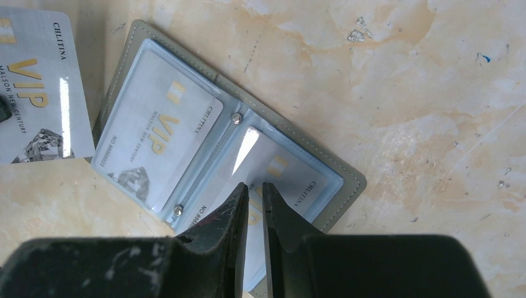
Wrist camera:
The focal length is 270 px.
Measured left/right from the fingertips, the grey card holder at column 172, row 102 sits 1.9 inches left.
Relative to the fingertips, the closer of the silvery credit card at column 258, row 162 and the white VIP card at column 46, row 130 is the silvery credit card.
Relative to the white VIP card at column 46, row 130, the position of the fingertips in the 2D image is lower.
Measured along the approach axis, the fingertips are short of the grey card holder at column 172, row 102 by 1.5 inches.
